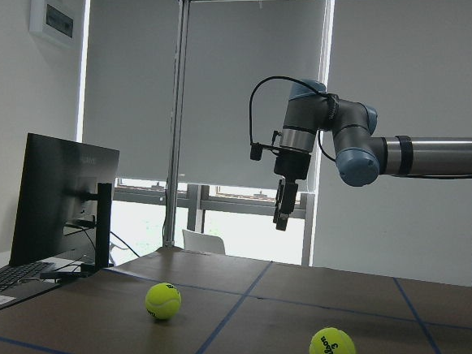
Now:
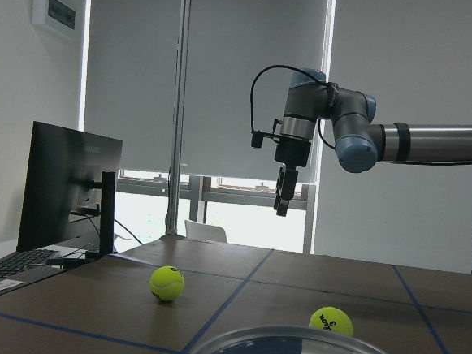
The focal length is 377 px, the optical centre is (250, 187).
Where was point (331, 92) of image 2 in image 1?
[332, 104]
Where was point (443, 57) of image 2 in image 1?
[441, 66]
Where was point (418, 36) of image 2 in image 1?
[417, 46]
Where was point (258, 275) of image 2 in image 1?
[257, 290]
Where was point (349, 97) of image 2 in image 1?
[350, 109]
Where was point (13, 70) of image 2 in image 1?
[10, 78]
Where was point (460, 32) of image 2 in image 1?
[458, 41]
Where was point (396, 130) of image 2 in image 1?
[398, 143]
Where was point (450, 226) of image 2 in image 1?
[450, 235]
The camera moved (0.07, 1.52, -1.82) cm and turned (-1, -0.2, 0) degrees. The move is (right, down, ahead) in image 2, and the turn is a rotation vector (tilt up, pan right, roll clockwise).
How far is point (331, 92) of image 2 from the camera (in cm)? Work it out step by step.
Match in image 1: (332, 104)
Lens distortion: small
With the camera's turn undone = (332, 104) rotated by (1, 0.2, 0) degrees = (334, 97)
Parallax in y = 97 - 92 = 5 px, too small to triangulate
Estimated depth: about 80.8 cm
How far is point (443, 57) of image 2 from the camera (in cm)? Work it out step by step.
Match in image 1: (441, 66)
Lens distortion: small
With the camera's turn undone = (441, 66) rotated by (1, 0.2, 0) degrees = (444, 58)
Parallax in x = 444 - 443 = 1 px, too small to triangulate
Estimated depth: about 237.4 cm
